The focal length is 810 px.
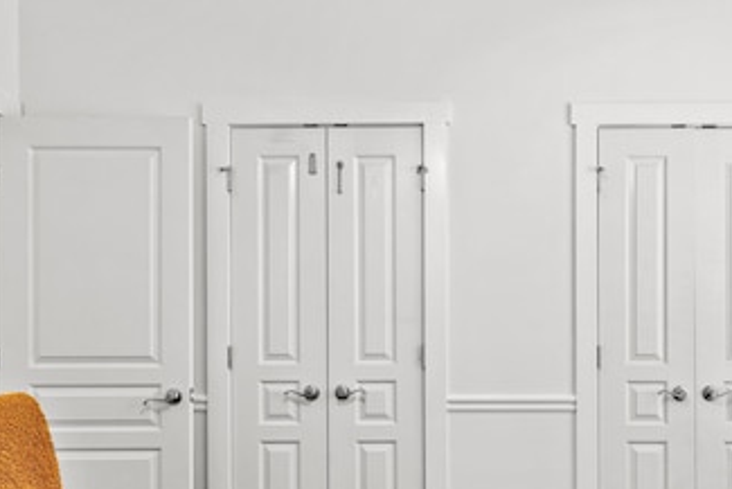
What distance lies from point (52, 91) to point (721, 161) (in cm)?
294

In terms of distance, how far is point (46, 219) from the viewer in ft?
11.8

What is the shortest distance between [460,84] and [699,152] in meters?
1.08

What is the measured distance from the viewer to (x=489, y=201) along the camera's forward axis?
354cm

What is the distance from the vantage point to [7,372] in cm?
356

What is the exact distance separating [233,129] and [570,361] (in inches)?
70.7

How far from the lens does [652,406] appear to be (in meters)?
3.35

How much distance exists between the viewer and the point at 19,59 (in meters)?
3.83

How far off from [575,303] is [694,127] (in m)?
0.92

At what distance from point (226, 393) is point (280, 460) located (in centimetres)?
38

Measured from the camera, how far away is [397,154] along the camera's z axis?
11.8 ft

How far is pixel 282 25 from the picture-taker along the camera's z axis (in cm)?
373

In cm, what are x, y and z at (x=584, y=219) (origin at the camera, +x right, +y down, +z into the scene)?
(95, -11, 347)

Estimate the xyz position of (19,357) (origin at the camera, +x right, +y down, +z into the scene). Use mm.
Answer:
(-1455, 489, 3567)

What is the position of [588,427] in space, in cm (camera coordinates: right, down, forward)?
(97, 79, 336)

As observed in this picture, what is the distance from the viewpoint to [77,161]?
3.62m

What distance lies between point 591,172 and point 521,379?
0.95 metres

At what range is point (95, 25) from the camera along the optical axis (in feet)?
12.5
